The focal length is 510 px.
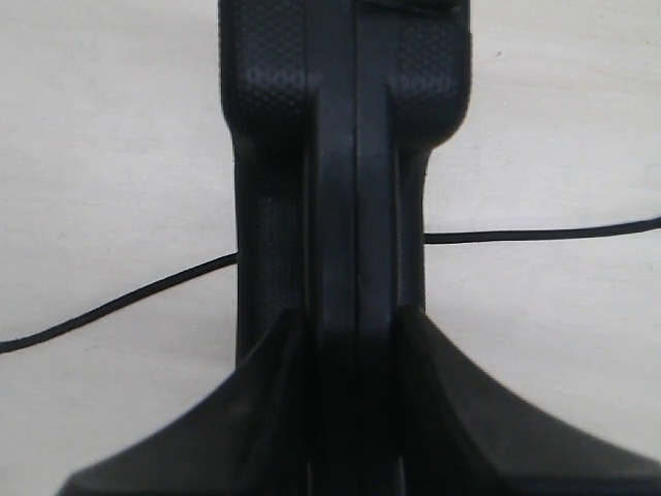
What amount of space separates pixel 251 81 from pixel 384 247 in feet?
0.146

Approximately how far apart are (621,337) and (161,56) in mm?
345

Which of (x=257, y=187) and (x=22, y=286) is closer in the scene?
(x=257, y=187)

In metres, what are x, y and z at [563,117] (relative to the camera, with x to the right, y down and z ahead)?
(0.151, -0.071, 0.332)

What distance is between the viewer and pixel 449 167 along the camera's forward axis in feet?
1.080

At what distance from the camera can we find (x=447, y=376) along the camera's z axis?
8.3 cm

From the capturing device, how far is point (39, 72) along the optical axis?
0.322 meters

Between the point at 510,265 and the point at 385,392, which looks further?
the point at 510,265

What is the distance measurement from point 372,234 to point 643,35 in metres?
0.327

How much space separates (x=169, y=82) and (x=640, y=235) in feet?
1.042

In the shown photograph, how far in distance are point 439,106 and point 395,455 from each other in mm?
73

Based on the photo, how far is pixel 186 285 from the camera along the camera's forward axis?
12.74 inches

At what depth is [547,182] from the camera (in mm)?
331

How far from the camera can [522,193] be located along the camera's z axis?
33.0cm

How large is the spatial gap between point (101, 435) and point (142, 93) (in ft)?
0.708

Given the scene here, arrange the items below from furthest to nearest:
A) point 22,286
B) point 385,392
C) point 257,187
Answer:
point 22,286, point 257,187, point 385,392

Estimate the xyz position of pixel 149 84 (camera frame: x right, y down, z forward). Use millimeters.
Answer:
(-114, -90, 324)

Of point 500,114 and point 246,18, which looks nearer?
point 246,18

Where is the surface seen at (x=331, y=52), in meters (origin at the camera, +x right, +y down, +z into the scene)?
(0.000, -0.037, 0.107)

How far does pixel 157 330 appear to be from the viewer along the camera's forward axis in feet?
1.058

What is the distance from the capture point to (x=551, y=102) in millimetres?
332

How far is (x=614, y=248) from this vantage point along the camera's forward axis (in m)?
0.331

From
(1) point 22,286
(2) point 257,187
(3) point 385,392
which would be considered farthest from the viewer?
(1) point 22,286
